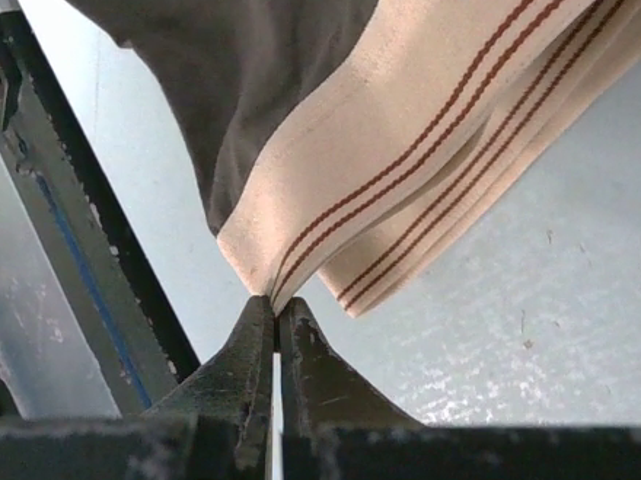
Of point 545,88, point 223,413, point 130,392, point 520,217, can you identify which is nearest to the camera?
point 223,413

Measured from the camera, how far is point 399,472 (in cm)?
3.3

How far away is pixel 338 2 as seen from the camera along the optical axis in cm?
16.5

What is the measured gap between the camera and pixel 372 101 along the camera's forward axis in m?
0.14

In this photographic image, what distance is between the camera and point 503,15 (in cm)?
11.9

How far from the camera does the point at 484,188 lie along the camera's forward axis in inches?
5.50

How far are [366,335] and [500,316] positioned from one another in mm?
56

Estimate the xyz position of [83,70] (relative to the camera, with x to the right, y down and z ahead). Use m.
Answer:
(-0.124, -0.089, 0.319)

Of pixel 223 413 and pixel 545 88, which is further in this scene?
pixel 545 88

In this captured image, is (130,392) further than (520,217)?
Yes

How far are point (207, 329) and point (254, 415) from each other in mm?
232

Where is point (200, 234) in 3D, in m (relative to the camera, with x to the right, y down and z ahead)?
(-0.055, -0.002, 0.280)

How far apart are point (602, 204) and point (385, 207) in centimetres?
4.7

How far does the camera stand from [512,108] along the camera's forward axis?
0.419 ft

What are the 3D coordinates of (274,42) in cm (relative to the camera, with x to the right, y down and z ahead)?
(-1.4, -5.8, 18.3)

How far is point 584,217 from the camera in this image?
143mm

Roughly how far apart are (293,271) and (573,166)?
6.6 centimetres

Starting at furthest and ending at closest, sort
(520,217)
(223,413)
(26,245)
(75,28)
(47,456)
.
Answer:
(26,245) > (75,28) > (520,217) > (223,413) > (47,456)

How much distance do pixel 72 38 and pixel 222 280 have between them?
0.512ft

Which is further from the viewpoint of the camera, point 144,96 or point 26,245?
point 26,245

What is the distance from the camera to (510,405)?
0.579 feet

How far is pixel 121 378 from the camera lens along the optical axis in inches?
16.16
